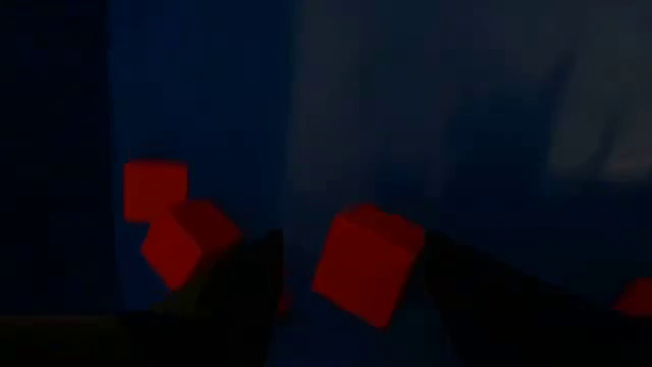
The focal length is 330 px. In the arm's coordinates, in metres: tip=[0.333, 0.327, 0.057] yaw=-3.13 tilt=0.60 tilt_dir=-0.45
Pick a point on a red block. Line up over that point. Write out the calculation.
Red block: pixel (368, 262)
Spot straight below the gripper: (358, 243)
Error right in the picture ≈ 0.005 m
Error up in the picture ≈ -0.005 m
Picture right, in the arm's axes = (cos(yaw), sin(yaw)) = (cos(-3.13), sin(-3.13)) = (-1.000, -0.012)
Picture up, in the arm's axes = (-sin(yaw), cos(yaw)) = (0.012, -1.000)
Move = error right × picture right + error up × picture up = 0.005 × (-1.000, -0.012) + (-0.005) × (0.012, -1.000) = (-0.005, 0.005) m
Target = tip + move = (0.333, 0.327) + (-0.005, 0.005) = (0.328, 0.332) m
Distance to move = √((-0.005)² + 0.005²) = 0.007 m
Lined up to begin with (within 0.02 m)? 0.007 < 0.02, so yes
